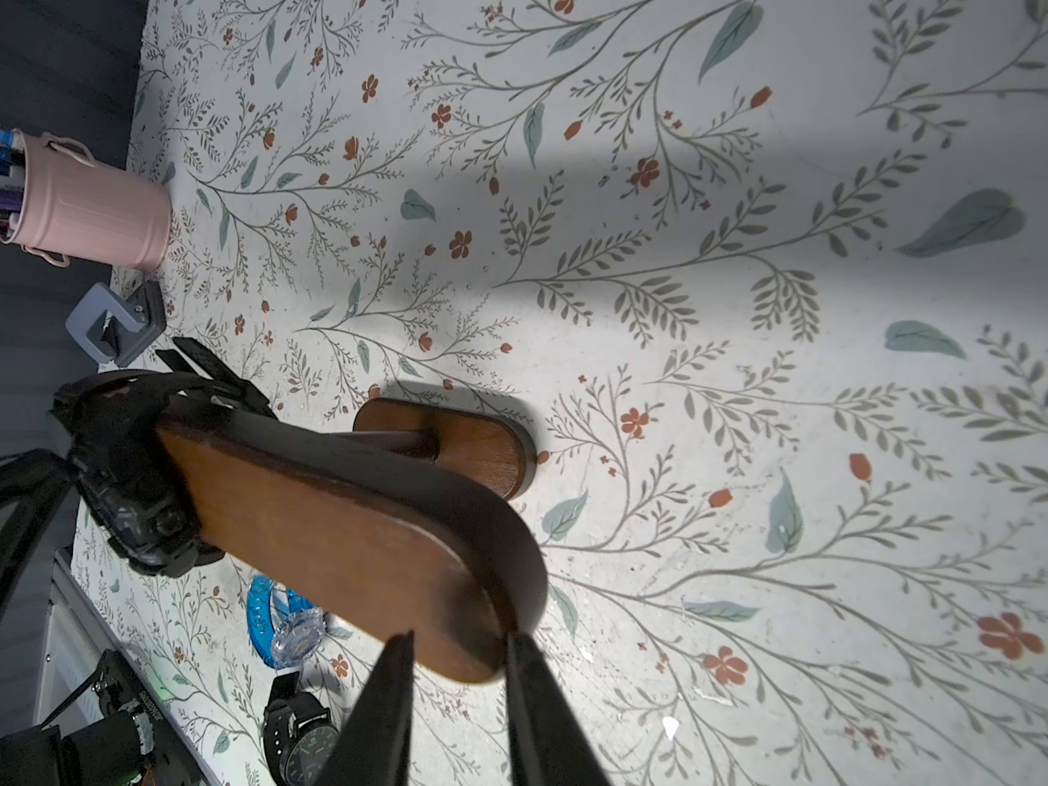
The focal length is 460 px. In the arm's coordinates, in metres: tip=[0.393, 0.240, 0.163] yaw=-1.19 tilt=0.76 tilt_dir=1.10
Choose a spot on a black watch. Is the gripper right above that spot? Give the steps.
Black watch: pixel (299, 736)
Where the gripper would land: (475, 654)
Offset right in the picture: about -0.214 m
Offset up in the picture: about -0.144 m
Picture right, in the arm's axes = (cos(yaw), sin(yaw)) = (cos(-1.19), sin(-1.19)) = (0.372, -0.928)
Picture up, in the arm's axes = (-sin(yaw), cos(yaw)) = (0.928, 0.372)
Move = offset right * picture right + offset up * picture up = -0.214 * (0.372, -0.928) + (-0.144) * (0.928, 0.372) = (-0.213, 0.145) m
Target = tip + move = (0.393, 0.240) + (-0.213, 0.145) = (0.180, 0.385) m
Distance to move = sqrt((-0.213)^2 + 0.145^2) = 0.258 m
Lined up (within 0.02 m)? 0.258 >= 0.02, so no
